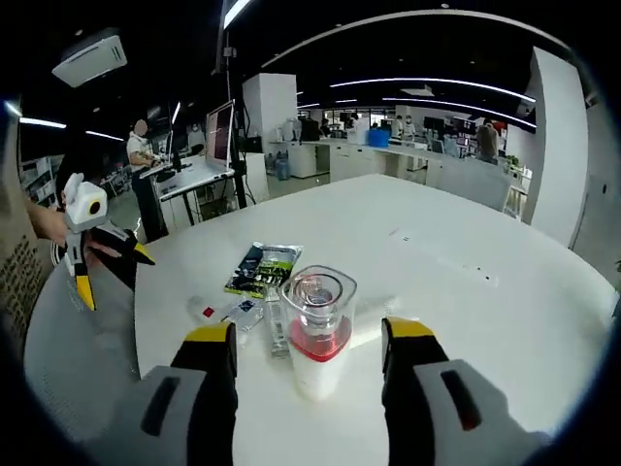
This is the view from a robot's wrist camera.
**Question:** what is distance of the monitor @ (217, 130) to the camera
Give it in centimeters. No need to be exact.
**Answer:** It's about 64 centimeters away.

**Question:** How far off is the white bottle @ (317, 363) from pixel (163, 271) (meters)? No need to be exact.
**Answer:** Approximately 0.42 meters.

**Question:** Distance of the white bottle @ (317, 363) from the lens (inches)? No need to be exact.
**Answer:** Roughly 5 inches from the viewpoint.

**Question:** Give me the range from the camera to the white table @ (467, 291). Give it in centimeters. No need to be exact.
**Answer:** Around 28 centimeters.

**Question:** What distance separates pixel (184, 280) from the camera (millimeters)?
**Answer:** About 355 millimeters.

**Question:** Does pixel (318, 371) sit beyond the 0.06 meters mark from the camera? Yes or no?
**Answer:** Yes

